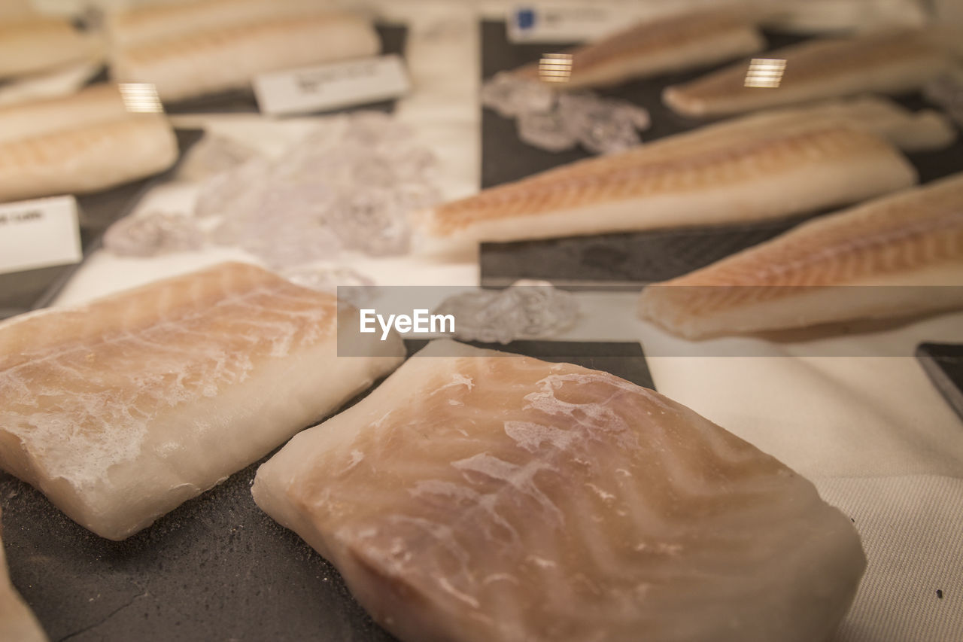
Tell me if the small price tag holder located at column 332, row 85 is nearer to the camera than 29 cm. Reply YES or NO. NO
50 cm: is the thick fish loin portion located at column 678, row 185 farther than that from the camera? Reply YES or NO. NO
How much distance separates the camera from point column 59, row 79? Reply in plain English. Somewhere near 53.6 cm.
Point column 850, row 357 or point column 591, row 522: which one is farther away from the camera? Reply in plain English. Probably point column 850, row 357.
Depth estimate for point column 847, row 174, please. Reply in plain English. Looks like 42.1 cm.
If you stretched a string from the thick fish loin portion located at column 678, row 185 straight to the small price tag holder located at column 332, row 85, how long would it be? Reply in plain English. approx 21.8 cm
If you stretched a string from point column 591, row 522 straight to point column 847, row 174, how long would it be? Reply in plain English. About 25.2 cm, straight-line.
